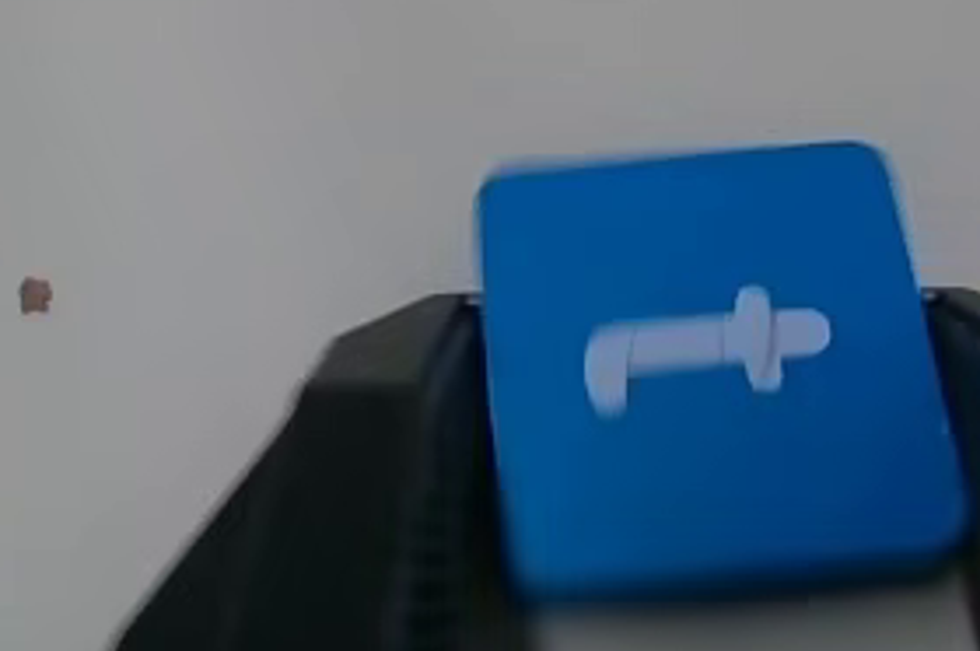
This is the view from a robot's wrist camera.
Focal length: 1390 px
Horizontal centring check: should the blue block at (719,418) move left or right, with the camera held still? Left.
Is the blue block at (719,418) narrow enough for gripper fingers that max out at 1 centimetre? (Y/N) N.
